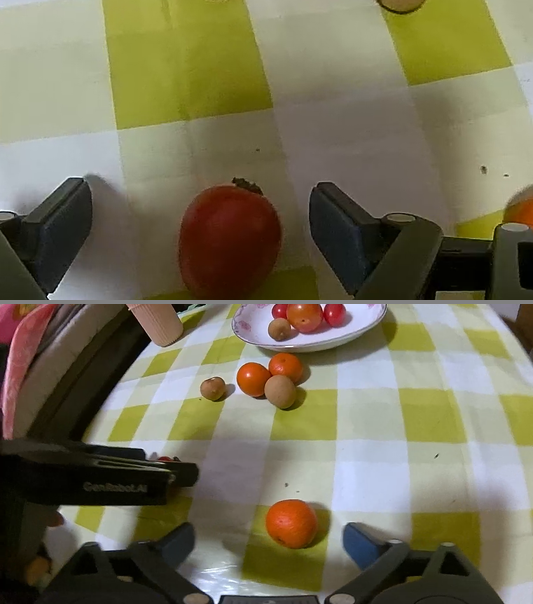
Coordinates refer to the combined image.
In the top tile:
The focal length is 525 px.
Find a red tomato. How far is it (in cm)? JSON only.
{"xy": [230, 242], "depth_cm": 13.6}
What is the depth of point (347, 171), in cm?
17.3
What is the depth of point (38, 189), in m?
0.162
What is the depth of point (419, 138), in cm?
18.1
